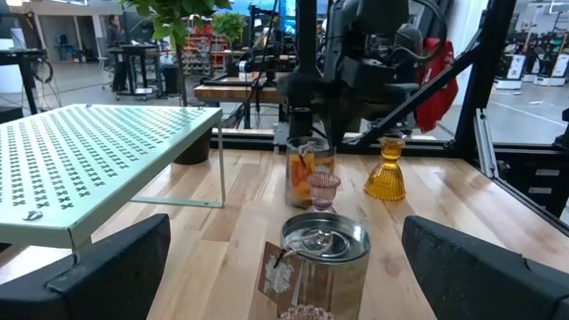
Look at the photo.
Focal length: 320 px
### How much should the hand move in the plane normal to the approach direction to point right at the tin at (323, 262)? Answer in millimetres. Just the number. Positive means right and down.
[36, 82]

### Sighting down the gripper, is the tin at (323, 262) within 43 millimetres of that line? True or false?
False.

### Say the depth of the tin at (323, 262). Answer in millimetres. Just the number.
237

